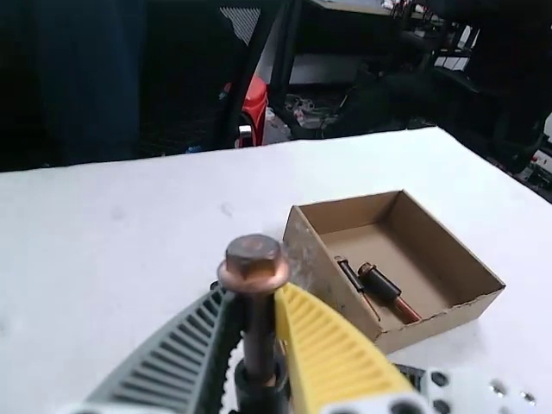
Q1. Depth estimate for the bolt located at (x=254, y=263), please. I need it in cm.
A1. 11.8 centimetres

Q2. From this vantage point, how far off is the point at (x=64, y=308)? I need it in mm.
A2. 364 millimetres

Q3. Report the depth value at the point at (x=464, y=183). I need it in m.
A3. 0.709 metres

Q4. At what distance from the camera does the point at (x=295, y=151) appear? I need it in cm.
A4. 67.3 centimetres

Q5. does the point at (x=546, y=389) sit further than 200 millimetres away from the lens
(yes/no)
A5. yes

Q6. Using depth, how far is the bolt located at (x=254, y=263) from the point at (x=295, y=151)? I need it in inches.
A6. 22.4 inches

